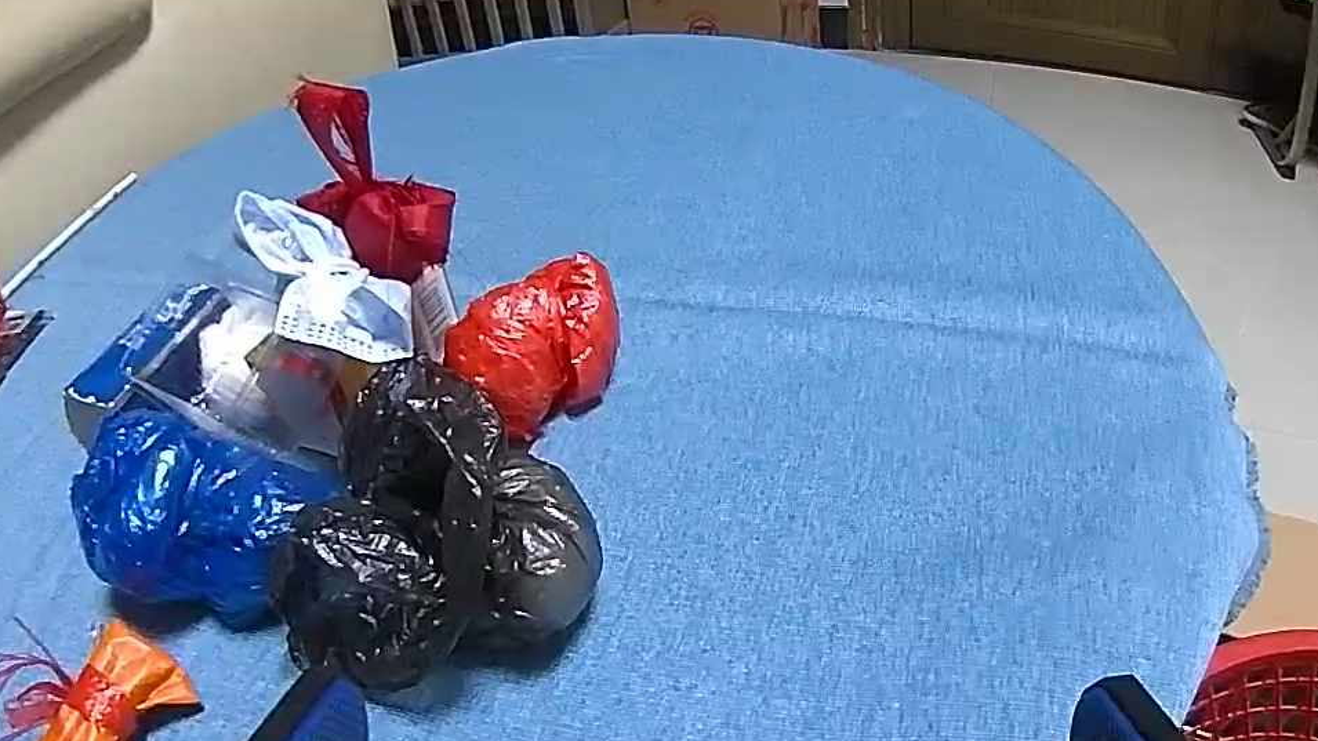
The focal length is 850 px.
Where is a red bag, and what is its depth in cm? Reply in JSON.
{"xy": [541, 338], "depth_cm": 29.8}
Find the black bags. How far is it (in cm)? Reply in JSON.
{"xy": [438, 518], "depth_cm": 21.6}
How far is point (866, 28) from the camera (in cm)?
236.6
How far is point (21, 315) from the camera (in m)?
0.446
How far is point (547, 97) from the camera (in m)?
0.606
